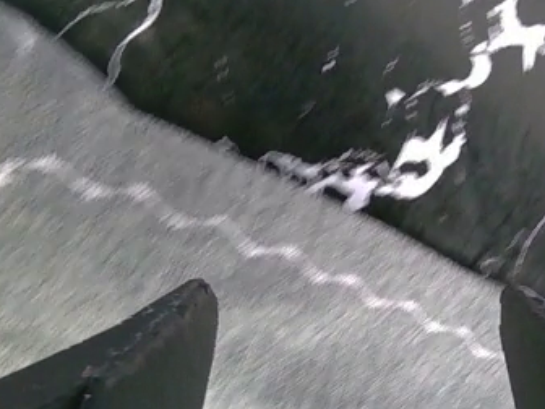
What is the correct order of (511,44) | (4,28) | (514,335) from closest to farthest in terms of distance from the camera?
(514,335), (4,28), (511,44)

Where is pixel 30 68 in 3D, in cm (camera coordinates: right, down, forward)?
(-6.1, -3.4, 17.2)

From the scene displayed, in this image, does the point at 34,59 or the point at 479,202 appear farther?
the point at 479,202

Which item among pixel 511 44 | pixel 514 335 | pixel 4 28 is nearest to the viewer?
pixel 514 335

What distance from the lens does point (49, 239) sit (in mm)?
181

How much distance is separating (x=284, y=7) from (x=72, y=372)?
0.392 feet

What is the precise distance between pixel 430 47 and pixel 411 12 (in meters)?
0.01

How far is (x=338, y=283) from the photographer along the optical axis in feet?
0.65

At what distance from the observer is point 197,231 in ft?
0.61

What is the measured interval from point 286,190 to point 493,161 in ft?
0.23

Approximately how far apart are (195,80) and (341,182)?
5.1 cm

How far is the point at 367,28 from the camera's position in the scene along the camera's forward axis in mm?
183

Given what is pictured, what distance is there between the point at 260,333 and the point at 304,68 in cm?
8.0

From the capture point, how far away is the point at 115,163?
0.590 feet

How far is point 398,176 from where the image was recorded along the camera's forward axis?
7.61 inches

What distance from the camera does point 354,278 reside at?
7.76 inches

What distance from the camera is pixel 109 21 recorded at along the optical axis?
173 millimetres

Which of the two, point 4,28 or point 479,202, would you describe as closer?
point 4,28

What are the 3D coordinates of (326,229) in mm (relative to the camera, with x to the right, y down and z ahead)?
(17, 8, 192)

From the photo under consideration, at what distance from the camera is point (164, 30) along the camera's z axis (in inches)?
6.89

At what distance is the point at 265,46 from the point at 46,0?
0.06 metres

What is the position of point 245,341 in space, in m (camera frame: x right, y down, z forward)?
(-0.008, 0.042, 0.195)
